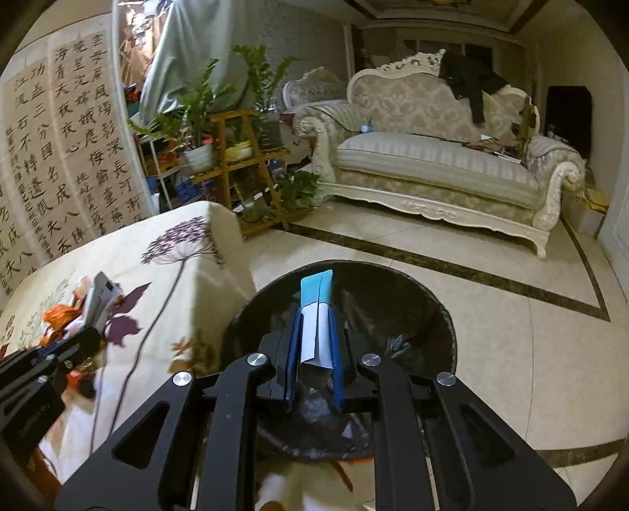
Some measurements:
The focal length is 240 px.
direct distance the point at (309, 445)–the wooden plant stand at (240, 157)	49.9 in
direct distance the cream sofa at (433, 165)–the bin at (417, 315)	44.3 in
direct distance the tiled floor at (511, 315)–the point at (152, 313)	48.6 in
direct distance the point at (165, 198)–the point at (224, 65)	35.9 in
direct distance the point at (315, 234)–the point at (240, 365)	54.8 in
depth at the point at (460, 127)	54.6 in
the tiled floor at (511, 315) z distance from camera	31.6 in
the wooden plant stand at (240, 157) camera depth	45.9 in
